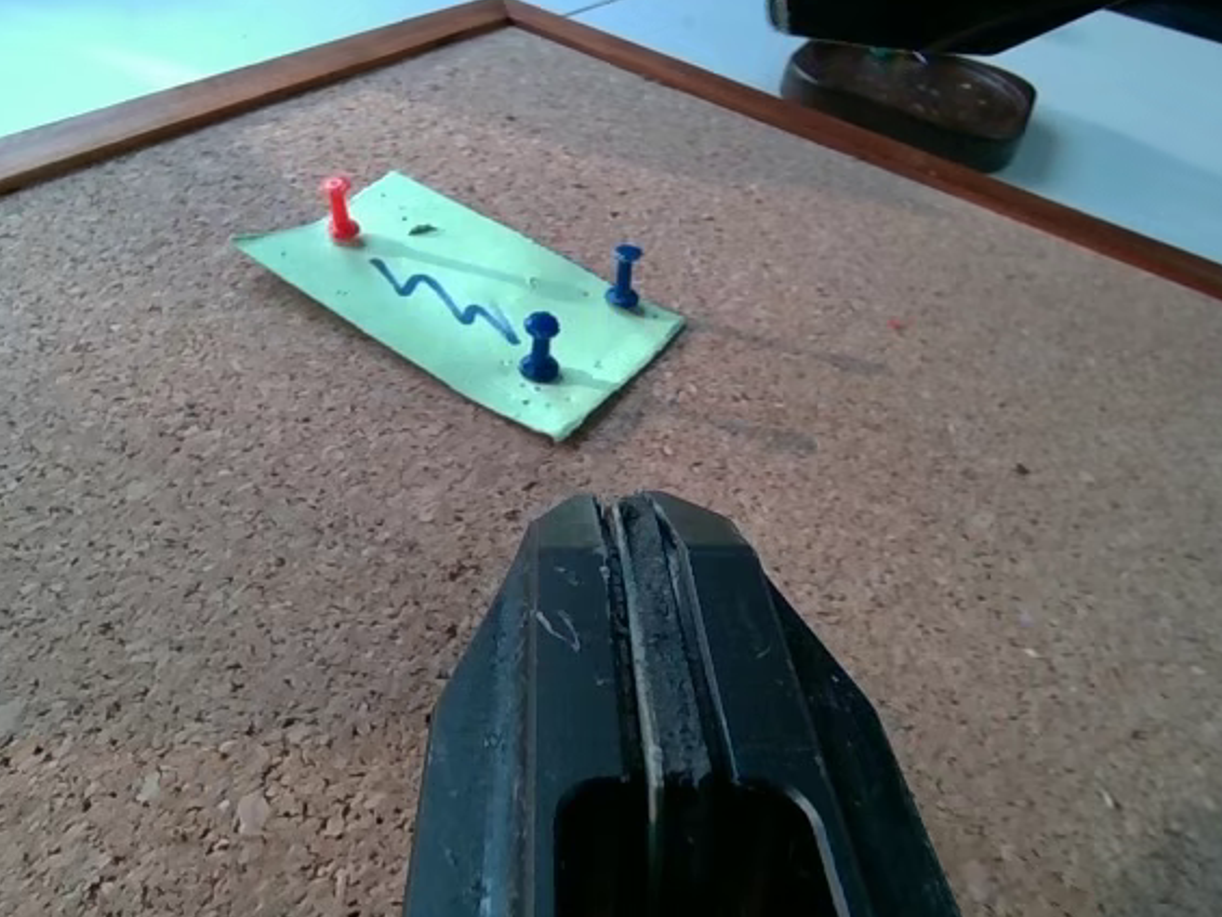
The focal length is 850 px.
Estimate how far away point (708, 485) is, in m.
0.151
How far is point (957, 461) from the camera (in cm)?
16.5
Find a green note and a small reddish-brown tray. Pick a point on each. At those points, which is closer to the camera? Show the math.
Green note: pixel (463, 295), depth: about 18.0 cm
Small reddish-brown tray: pixel (907, 100), depth: about 30.9 cm
Comparison: 18.0 < 30.9
Answer: green note
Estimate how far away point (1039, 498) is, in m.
0.161
